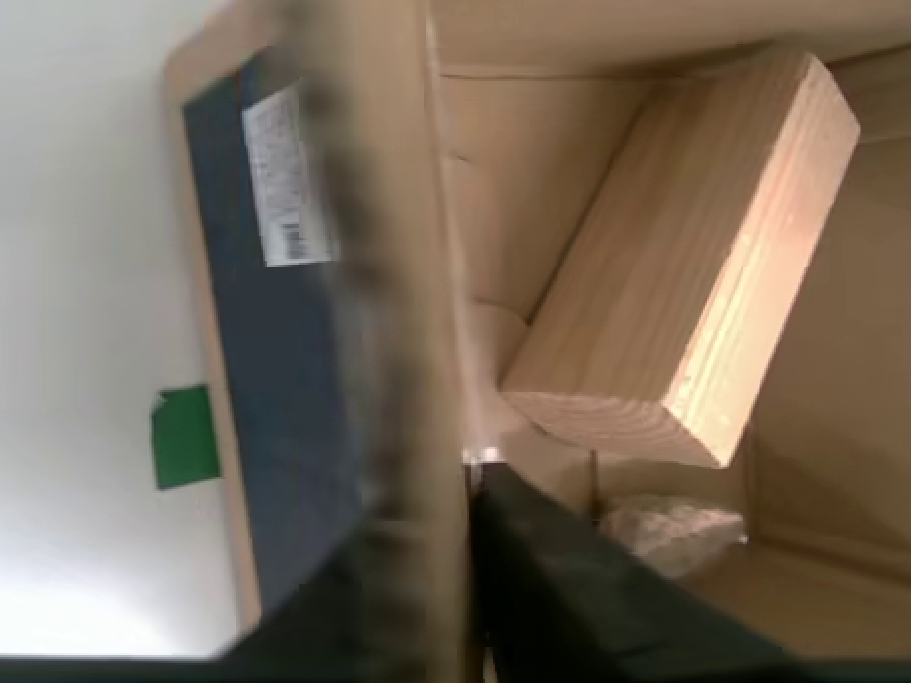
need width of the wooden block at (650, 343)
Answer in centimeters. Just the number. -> 6.6
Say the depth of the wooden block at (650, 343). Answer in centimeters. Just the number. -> 20.3
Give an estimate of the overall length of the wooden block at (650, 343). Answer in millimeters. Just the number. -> 129
